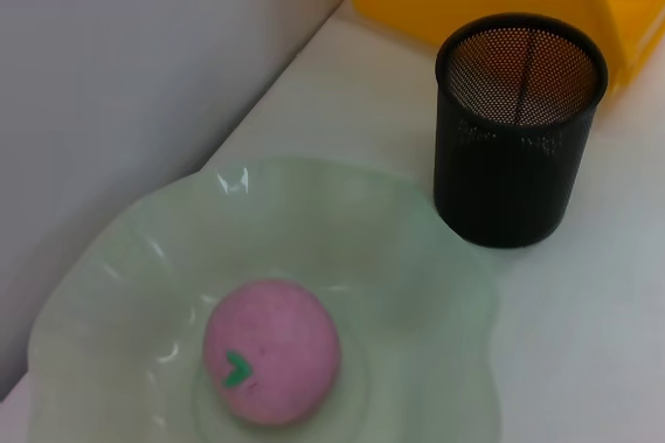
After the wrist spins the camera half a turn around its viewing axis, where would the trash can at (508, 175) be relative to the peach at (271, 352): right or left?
left

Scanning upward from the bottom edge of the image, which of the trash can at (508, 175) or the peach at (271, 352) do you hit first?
the peach

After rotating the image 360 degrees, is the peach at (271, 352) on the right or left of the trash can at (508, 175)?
left

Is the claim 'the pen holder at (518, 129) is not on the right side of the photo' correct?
no

